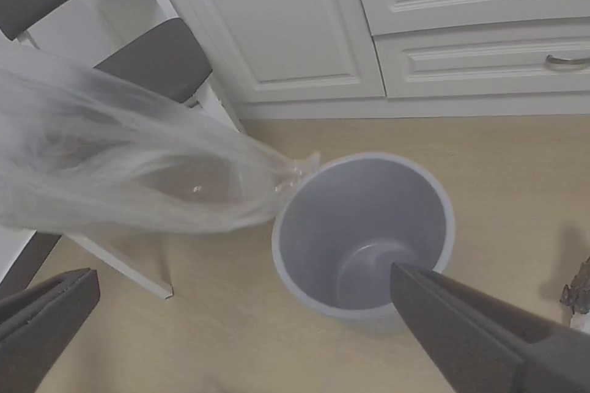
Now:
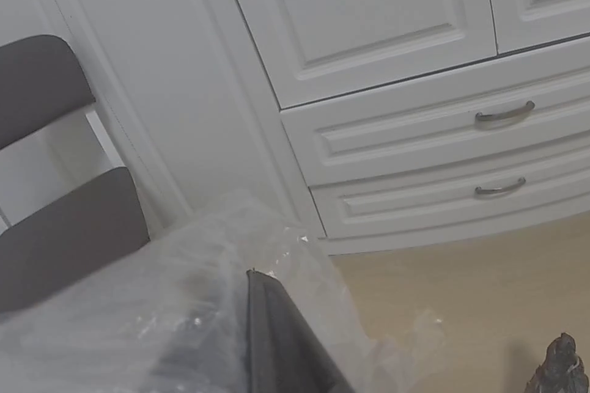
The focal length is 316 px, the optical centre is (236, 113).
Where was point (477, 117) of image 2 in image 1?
out of view
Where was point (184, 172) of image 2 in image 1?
[241, 24]
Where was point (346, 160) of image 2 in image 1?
[415, 7]
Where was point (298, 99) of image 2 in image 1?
out of view
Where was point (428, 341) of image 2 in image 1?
[482, 210]
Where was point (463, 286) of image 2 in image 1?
[521, 160]
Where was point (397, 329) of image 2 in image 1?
[451, 194]
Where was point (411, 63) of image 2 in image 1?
out of view
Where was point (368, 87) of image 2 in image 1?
out of view
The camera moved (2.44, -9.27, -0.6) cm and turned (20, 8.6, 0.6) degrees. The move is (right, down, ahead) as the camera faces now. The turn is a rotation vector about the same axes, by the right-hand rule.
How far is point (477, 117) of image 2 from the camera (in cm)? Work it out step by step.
Match in image 1: out of view, so can't triangulate
Depth by eye ≈ 46.3 cm
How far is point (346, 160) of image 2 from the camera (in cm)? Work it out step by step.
Match in image 1: (415, 7)
Lens distortion: too large to triangulate
Depth by eye ≈ 59.5 cm
